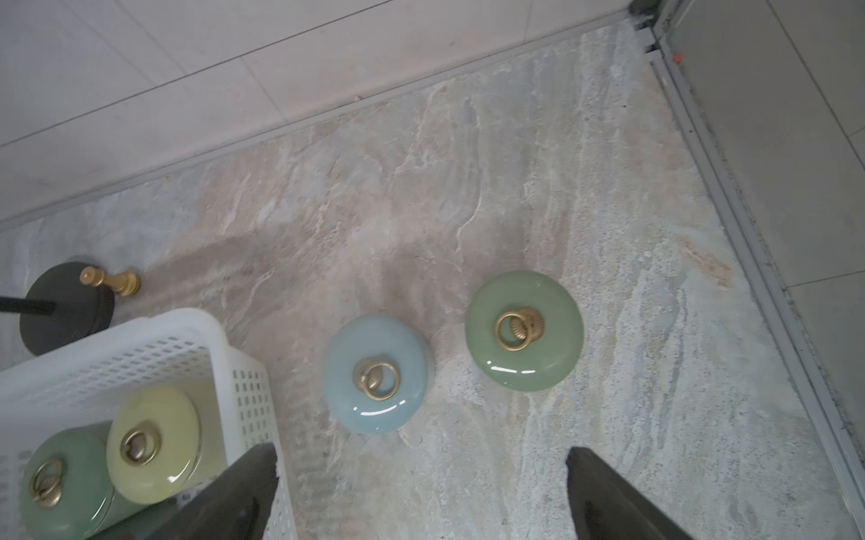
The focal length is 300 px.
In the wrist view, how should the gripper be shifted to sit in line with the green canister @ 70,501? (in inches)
Left by 10.7 inches, down by 6.2 inches
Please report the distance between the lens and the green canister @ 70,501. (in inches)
About 9.2 inches
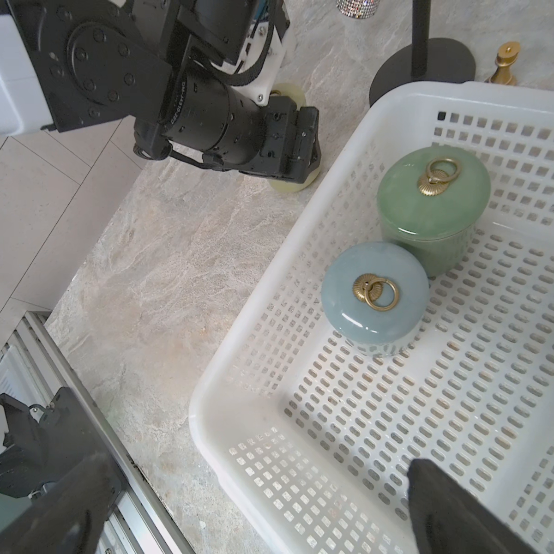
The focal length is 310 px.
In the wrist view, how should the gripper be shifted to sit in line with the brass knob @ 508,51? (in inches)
Right by 9.6 inches, up by 5.8 inches
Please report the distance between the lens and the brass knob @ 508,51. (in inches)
About 12.0 inches
